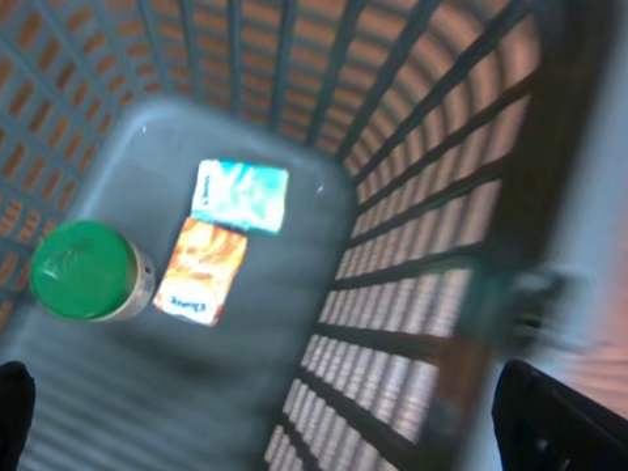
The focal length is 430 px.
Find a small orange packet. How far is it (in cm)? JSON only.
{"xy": [208, 253], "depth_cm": 34.4}
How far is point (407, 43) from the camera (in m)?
0.231
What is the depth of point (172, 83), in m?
0.373
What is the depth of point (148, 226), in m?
0.374
